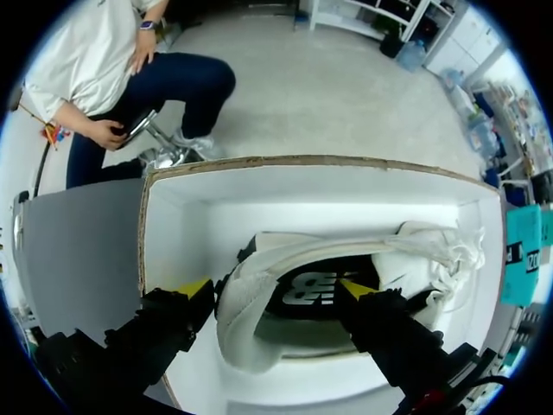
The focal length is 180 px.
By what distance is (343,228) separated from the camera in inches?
7.03

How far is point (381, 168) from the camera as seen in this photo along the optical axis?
0.283ft

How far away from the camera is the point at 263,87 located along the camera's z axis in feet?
3.570

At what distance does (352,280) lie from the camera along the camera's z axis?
4.96 inches

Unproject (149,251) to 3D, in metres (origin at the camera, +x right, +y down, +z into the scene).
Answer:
(-0.070, 0.022, 0.081)

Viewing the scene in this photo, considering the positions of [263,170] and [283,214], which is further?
[283,214]

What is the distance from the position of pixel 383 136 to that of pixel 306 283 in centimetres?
129.9

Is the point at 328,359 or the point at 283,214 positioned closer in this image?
the point at 328,359

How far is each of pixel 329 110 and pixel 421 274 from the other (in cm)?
123.5

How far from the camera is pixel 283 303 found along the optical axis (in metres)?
0.125

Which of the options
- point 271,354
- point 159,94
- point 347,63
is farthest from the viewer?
point 347,63

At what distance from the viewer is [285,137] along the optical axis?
101.8 cm

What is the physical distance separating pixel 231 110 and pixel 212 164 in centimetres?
119.9

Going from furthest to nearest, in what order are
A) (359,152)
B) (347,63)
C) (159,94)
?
(347,63) → (359,152) → (159,94)

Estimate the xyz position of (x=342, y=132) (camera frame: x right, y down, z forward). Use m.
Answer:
(0.421, -0.502, 1.030)

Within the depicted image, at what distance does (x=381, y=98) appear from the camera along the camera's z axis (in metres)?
1.089

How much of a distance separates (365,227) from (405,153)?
1.265m

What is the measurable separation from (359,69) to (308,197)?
68.92 inches

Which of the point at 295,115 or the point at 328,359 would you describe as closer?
the point at 328,359

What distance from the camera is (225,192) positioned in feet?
0.422

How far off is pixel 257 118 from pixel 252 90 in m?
0.280

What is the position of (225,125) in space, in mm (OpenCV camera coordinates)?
(-318, -542, 1032)

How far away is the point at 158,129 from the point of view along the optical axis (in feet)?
2.426
